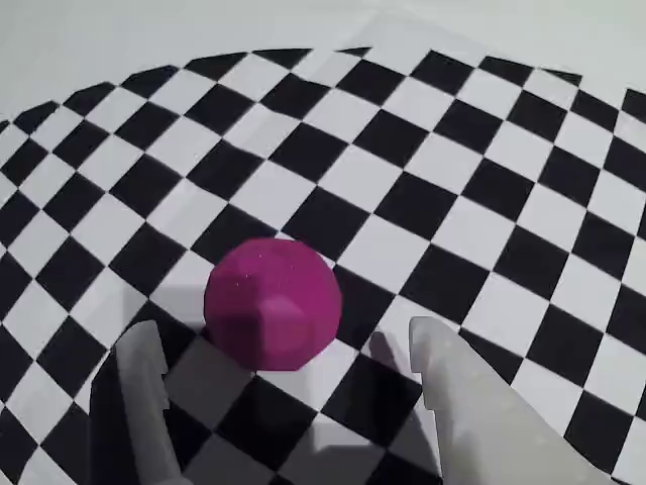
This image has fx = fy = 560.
The image puts the checkered cloth at a depth of 0.174 m.
A grasp on the pink ball requires a jaw opening of about 0.033 m.
The scene depth at the pink ball is 0.121 m.
